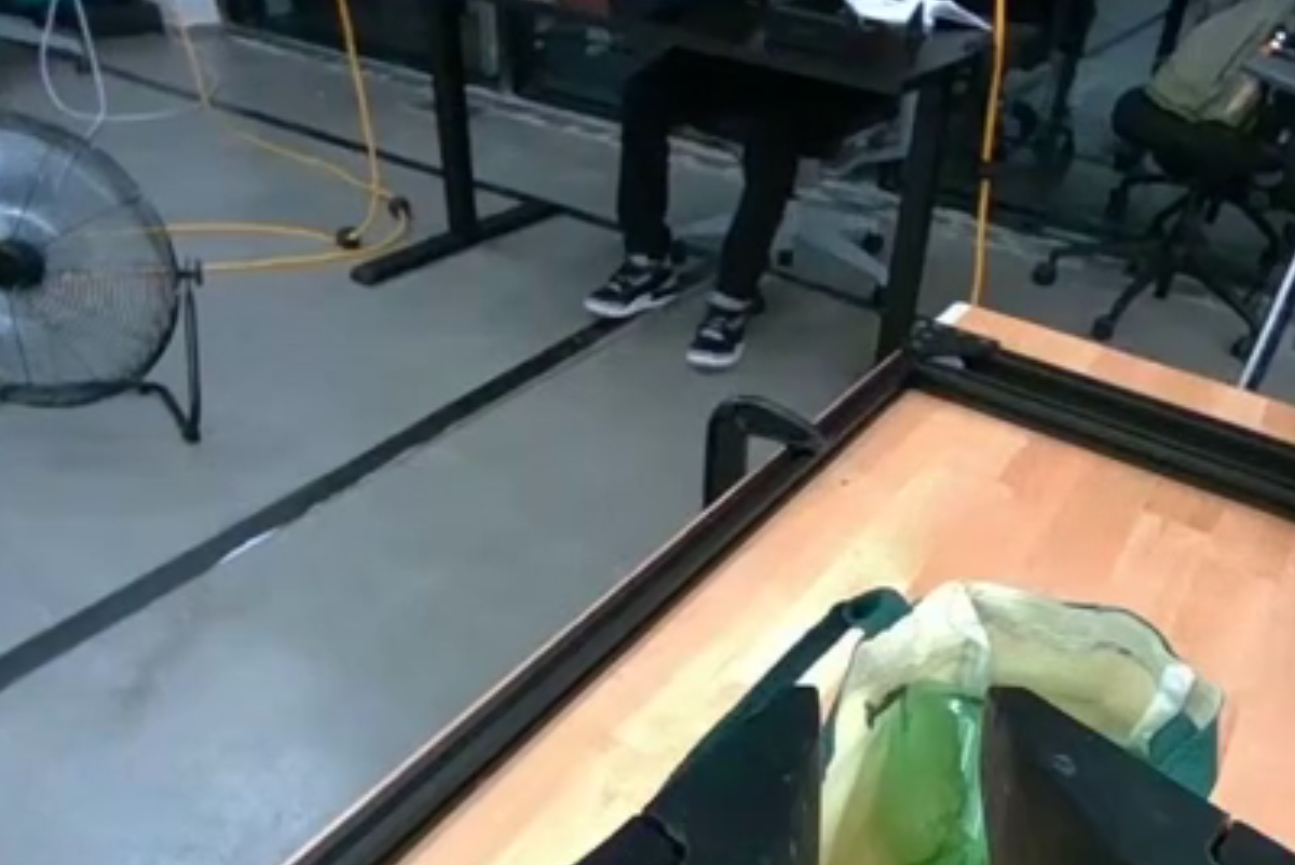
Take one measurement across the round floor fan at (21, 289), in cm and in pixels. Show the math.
Physical size ≈ 53.8 cm
Opposite edges: (19, 402), (25, 117)
Size in the image = √((25 - 19)² + (402 - 117)²) = 285 px
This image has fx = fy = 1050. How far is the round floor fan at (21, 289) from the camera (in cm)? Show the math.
Depth = focal length × physical size / size in the image = 1050 × 53.8 / 285 = 198.2 cm
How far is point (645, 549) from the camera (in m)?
2.010
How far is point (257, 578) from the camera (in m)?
1.852
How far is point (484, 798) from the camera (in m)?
0.467
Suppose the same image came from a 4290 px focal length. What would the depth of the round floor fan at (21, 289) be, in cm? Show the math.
Depth = focal length × physical size / size in the image = 4290 × 53.8 / 285 = 809.8 cm
